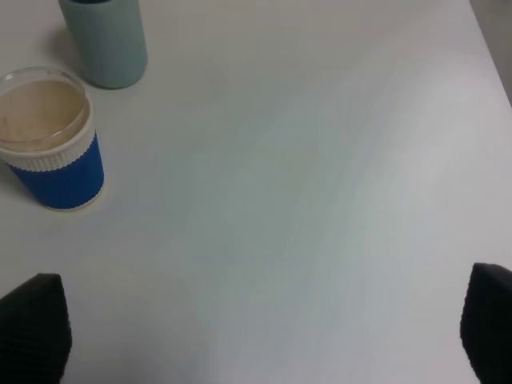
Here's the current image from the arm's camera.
Prompt: wrist view, how much up or down to line the jaws with the tall teal cup at <106, 27>, in centimetres? Reply in plain English.
Response: Roughly 4.9 centimetres up.

Prompt: To get my fingers lined up with the tall teal cup at <106, 27>, which way and how far do I move sideways, in centimetres? Reply in plain English.
Response: Estimate: 12.5 centimetres left.

Prompt: you're the gripper. is the blue cup at <59, 167> less than 20 centimetres from your fingertips? Yes or no?
Response: no

Prompt: How far should the end effector advance along its axis to be level with the tall teal cup at <106, 27>, in centimetres? Reply in plain English.
Response: 32.2 centimetres or so.

